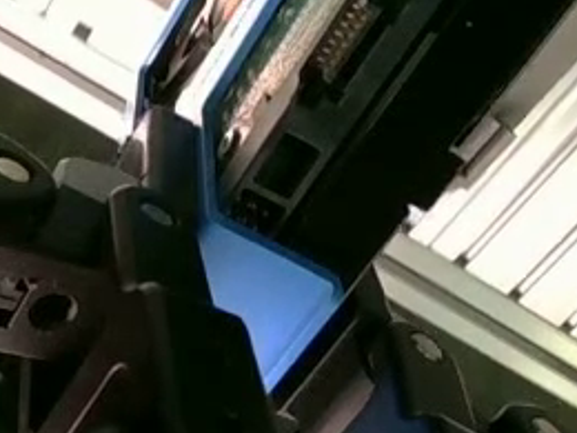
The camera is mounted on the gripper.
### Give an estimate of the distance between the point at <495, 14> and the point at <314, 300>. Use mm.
47mm

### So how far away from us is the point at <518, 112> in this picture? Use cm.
45.1cm, roughly.

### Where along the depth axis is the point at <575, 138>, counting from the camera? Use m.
Depth: 0.467m.

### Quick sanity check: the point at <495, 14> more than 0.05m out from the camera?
Yes.

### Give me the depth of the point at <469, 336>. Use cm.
About 52.1cm from the camera.

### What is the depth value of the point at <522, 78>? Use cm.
Close to 44.4cm.

